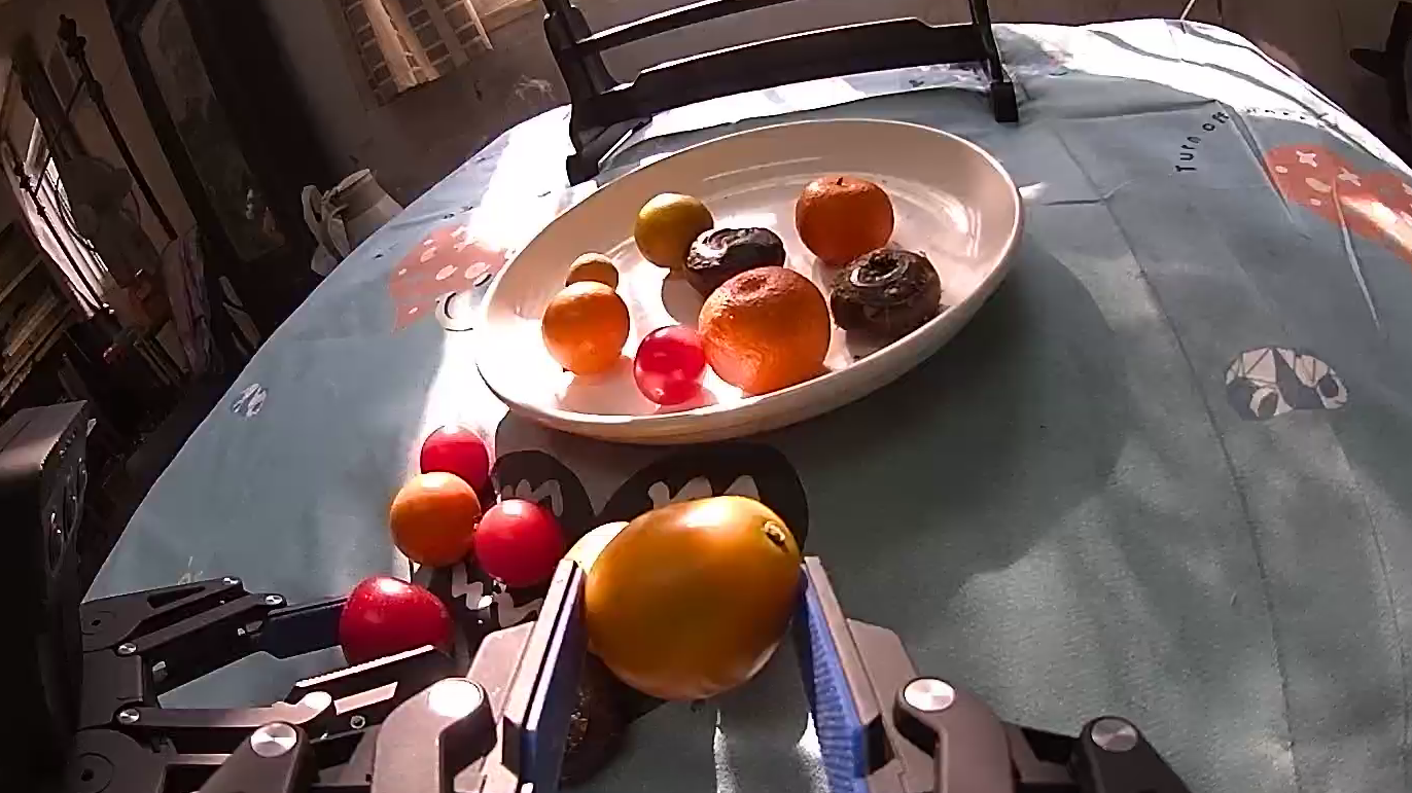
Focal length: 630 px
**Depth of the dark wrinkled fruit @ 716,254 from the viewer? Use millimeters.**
269mm.

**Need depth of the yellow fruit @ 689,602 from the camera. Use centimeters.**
10.2cm.

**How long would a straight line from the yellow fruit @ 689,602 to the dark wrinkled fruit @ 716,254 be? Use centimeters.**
19.6cm.

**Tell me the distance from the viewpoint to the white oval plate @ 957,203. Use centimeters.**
27.1cm.

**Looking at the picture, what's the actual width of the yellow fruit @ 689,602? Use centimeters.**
3.8cm.

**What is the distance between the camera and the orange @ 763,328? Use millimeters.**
204mm.

